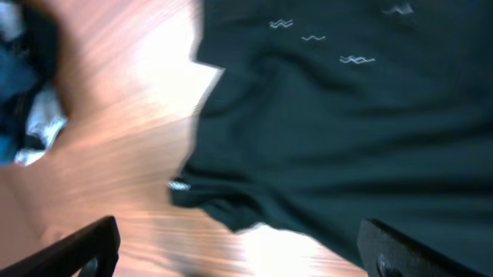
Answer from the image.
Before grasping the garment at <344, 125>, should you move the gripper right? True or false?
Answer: true
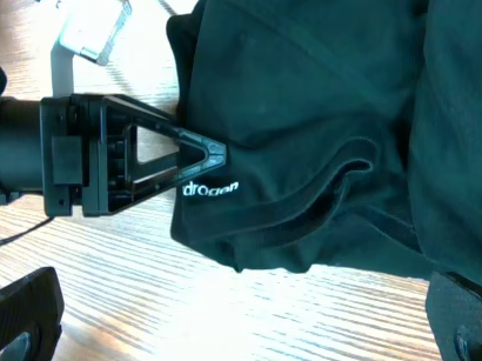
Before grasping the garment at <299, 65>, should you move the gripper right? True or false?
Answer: true
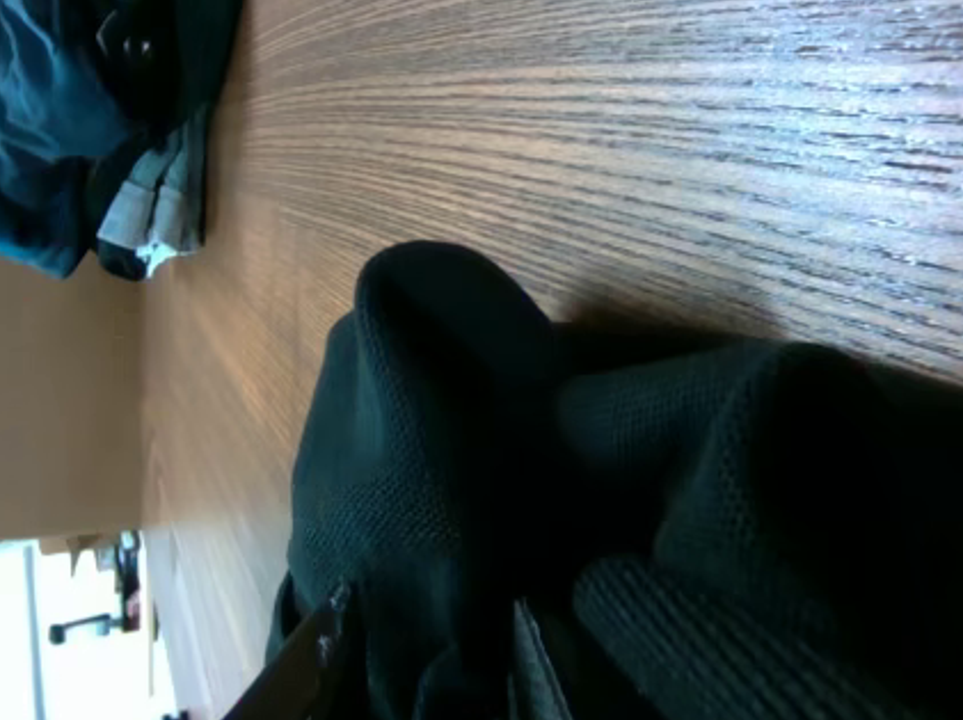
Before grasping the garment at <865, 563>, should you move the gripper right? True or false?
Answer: true
